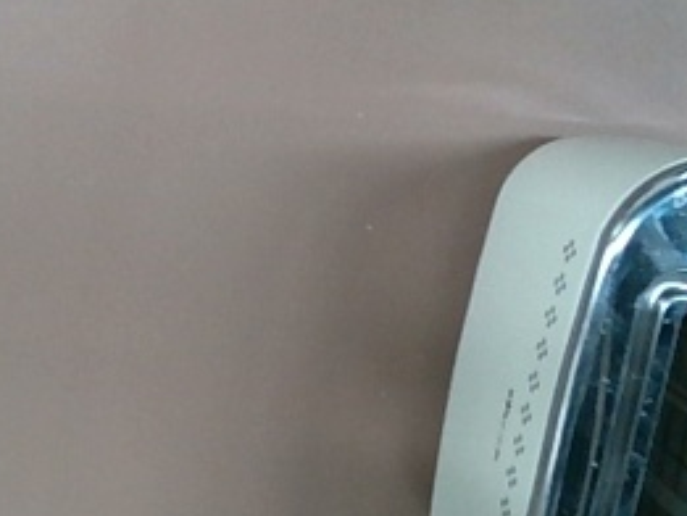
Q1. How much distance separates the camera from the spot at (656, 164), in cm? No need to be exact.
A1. About 38 centimeters.

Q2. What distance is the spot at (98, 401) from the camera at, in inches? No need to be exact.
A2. Looks like 21 inches.

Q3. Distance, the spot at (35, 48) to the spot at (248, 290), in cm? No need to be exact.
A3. About 17 centimeters, straight-line.

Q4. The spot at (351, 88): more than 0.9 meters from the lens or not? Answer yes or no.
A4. No.

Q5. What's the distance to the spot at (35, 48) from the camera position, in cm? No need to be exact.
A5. I'd say 51 centimeters.

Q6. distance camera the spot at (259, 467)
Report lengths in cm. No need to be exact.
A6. About 56 centimeters from the camera.

